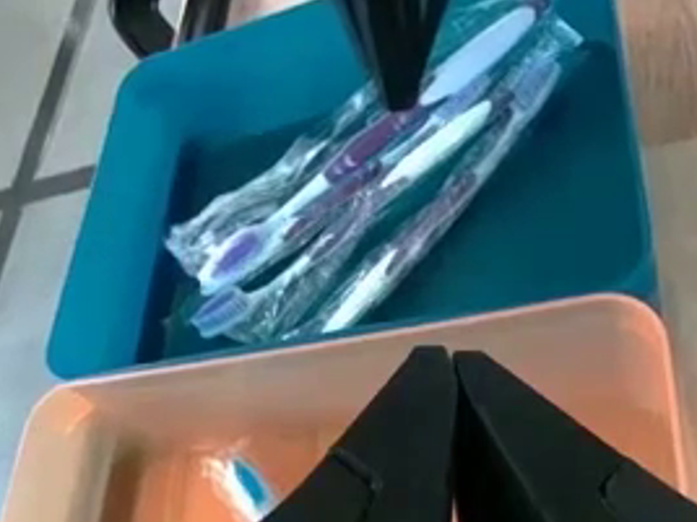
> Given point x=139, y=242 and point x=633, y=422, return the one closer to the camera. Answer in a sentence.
When point x=139, y=242 and point x=633, y=422 are compared by distance to the camera, the closer is point x=633, y=422.
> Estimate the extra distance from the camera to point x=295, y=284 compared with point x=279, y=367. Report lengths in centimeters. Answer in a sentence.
Point x=295, y=284 is farther from the camera than point x=279, y=367 by 7.5 cm.
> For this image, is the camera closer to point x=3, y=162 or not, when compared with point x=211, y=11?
no
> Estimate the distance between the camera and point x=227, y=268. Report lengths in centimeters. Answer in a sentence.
The distance from the camera to point x=227, y=268 is 41.3 cm.
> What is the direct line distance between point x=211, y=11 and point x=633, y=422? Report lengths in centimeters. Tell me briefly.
Straight-line distance, point x=211, y=11 to point x=633, y=422: 38.3 cm.
